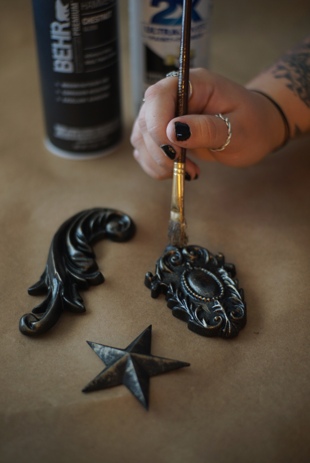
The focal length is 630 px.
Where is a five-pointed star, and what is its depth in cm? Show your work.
Location: (131, 366)
Opposite edges: (84, 387), (189, 363)
Size in the image = sqrt((189 - 84)^2 + (387 - 363)^2) = 108 px
Physical size ≈ 6.7 cm
Depth = focal length * physical size / size in the image = 630 * 6.7 / 108 = 39.1 cm
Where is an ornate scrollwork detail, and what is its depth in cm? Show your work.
Location: (73, 265)
Opposite edges: (27, 335), (110, 209)
Size in the image = sqrt((110 - 27)^2 + (335 - 209)^2) = 151 px
Physical size ≈ 10.8 cm
Depth = focal length * physical size / size in the image = 630 * 10.8 / 151 = 45.1 cm
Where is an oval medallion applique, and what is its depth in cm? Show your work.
Location: (200, 290)
Opposite edges: (161, 256), (242, 327)
Size in the image = sqrt((242 - 161)^2 + (327 - 256)^2) = 108 px
Physical size ≈ 7.4 cm
Depth = focal length * physical size / size in the image = 630 * 7.4 / 108 = 43.2 cm
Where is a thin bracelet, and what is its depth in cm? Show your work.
Location: (281, 115)
Opposite edges: (259, 89), (289, 139)
Size in the image = sqrt((289 - 259)^2 + (139 - 89)^2) = 58 px
Physical size ≈ 4.8 cm
Depth = focal length * physical size / size in the image = 630 * 4.8 / 58 = 52.1 cm
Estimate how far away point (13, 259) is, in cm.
46.6
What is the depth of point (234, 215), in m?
0.509
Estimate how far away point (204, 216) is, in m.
0.510
